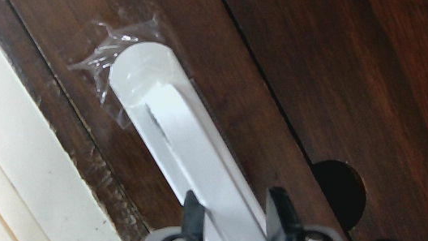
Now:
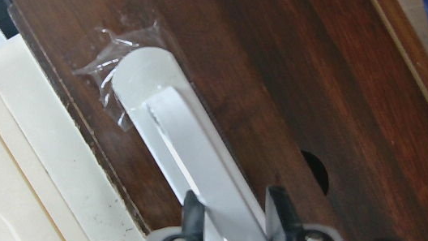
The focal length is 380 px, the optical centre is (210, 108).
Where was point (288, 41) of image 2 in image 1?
[326, 23]
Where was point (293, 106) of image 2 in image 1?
[328, 106]
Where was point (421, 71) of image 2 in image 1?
out of view
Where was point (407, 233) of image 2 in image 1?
out of view
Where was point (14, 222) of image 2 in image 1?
out of view
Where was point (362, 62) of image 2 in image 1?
[414, 51]
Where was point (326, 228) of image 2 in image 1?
on the gripper
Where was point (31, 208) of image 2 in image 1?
out of view
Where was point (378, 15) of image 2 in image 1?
out of view
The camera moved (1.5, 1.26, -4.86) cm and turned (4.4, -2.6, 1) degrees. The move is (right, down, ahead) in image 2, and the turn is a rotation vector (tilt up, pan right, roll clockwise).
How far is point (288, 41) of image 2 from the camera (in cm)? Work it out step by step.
In image 1: (326, 23)
Lens distortion: small
Corrected for the turn = (326, 23) rotated by (-4.4, 2.6, -1) degrees = (342, 50)
Disparity in x = 342 - 288 = 54 px
Pixels from centre = 342 - 210 = 132 px
Depth = (focal length * move right - pixels from centre * move ahead) / disparity = (380 * 1.5 - 132 * (-4.86)) / 54 = (570 - (-641.52)) / 54 = 1211.52 / 54 = 22.4 cm
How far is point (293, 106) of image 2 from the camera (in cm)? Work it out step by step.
In image 1: (328, 106)
Lens distortion: small
Corrected for the turn = (328, 106) rotated by (-4.4, 2.6, -1) degrees = (348, 133)
Disparity in x = 348 - 293 = 55 px
Pixels from centre = 348 - 210 = 138 px
Depth = (focal length * move right - pixels from centre * move ahead) / disparity = (380 * 1.5 - 138 * (-4.86)) / 55 = (570 - (-670.68)) / 55 = 1240.68 / 55 = 22.6 cm
